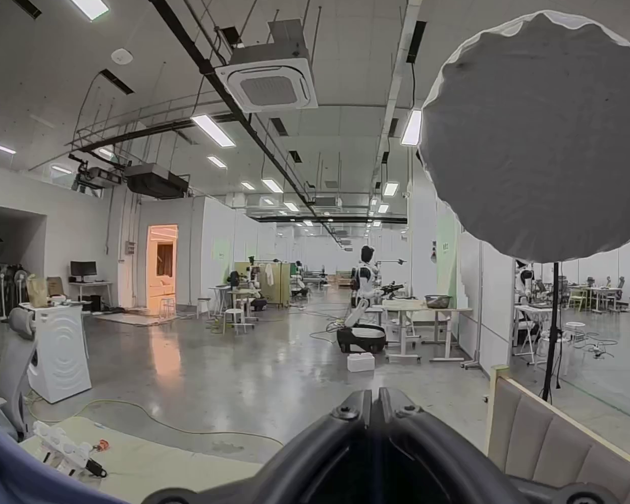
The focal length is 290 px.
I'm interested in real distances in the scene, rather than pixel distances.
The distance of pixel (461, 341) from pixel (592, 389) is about 2.05 m.
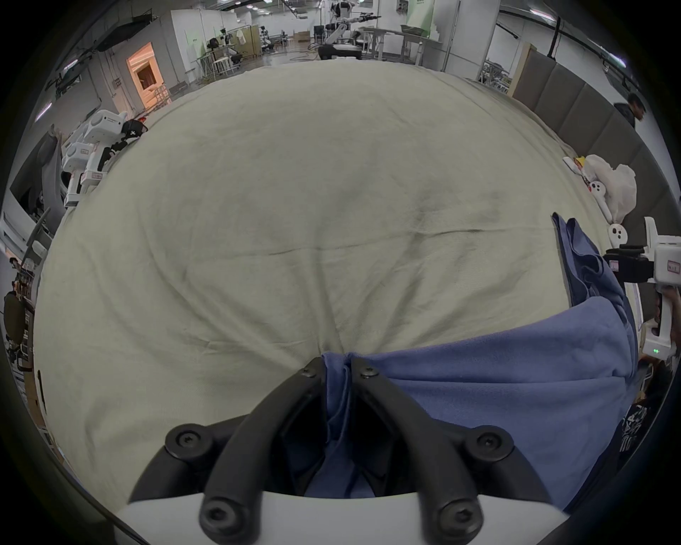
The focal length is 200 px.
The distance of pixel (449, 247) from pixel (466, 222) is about 0.03 m.
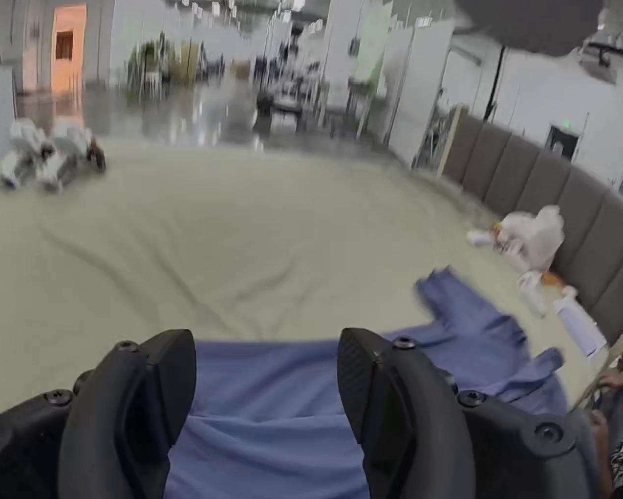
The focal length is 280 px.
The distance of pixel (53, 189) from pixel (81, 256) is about 0.34 m.
